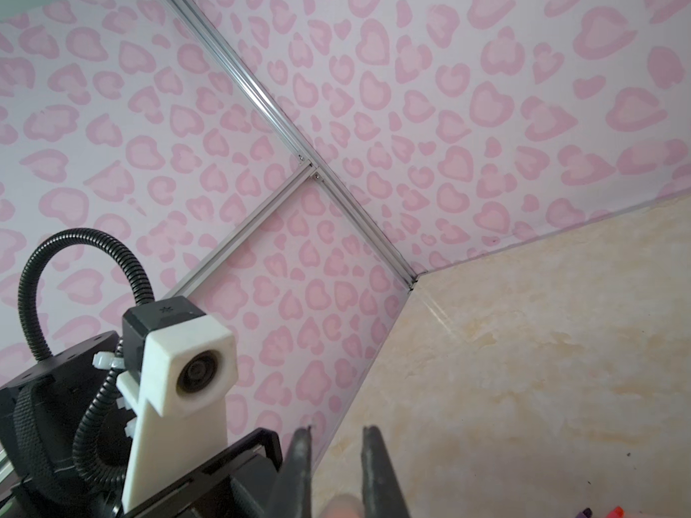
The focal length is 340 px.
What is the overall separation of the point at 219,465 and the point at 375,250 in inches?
30.85

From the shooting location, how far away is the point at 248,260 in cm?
73.4

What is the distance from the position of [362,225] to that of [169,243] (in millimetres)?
470

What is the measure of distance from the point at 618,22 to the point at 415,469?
0.61m

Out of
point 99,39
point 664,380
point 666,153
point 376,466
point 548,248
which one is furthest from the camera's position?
point 99,39

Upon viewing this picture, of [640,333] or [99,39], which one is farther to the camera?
[99,39]

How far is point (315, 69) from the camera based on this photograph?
71.8cm

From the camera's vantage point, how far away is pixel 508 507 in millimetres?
353

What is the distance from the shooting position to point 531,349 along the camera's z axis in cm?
47.6

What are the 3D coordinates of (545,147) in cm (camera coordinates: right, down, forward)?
(33.3, -17.4, 57.6)

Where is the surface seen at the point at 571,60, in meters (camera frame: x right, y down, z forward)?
(0.318, -0.264, 0.489)

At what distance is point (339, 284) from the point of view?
847 mm

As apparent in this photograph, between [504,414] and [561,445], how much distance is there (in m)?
0.07

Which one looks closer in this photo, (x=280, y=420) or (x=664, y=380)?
(x=664, y=380)

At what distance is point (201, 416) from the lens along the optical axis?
15.6 cm

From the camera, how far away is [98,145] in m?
0.63

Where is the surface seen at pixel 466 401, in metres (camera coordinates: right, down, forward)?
(0.172, 0.191, 0.489)

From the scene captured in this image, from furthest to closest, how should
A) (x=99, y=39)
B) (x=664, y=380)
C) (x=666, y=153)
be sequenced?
(x=99, y=39) → (x=666, y=153) → (x=664, y=380)

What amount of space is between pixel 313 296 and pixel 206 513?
25.75 inches

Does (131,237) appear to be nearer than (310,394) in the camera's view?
Yes

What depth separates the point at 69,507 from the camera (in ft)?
0.66

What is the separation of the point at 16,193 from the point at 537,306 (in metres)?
0.86

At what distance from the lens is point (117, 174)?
63.3 centimetres
